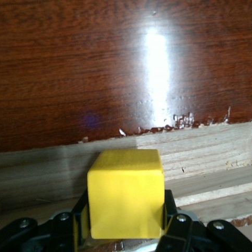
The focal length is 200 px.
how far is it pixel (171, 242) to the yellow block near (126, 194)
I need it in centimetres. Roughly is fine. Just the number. 5
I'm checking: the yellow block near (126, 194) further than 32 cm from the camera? nope
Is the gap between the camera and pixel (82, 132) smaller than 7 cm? nope
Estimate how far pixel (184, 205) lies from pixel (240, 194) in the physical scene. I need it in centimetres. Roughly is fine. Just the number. 6
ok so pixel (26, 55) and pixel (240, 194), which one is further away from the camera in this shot pixel (240, 194)
